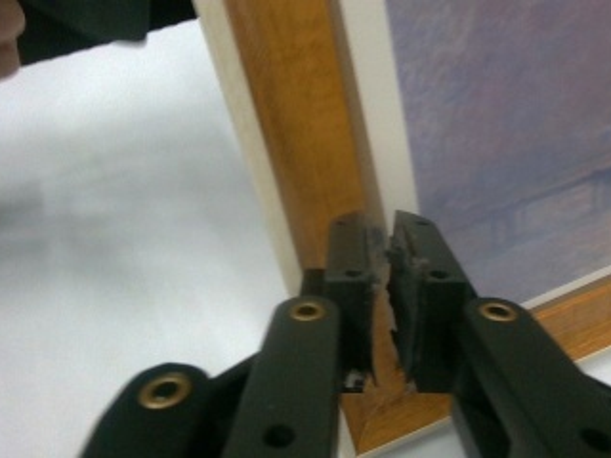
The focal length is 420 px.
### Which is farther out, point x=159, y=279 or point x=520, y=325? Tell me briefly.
Farther: point x=159, y=279

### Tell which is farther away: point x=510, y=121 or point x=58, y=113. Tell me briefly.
Point x=58, y=113, I'd say.

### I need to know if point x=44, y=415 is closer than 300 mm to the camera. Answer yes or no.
Yes.

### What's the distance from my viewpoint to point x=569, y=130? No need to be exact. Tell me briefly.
Point x=569, y=130 sits about 108 mm away.

